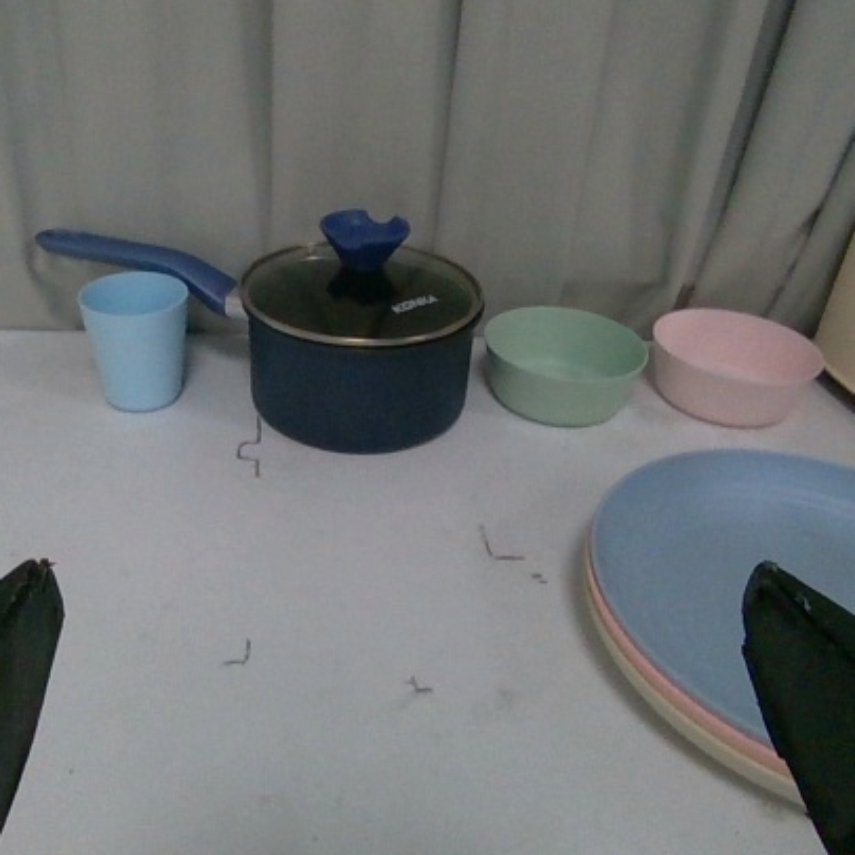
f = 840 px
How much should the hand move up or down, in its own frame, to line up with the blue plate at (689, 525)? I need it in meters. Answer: 0.245 metres down
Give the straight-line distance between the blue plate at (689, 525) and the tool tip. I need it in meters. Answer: around 0.450 metres
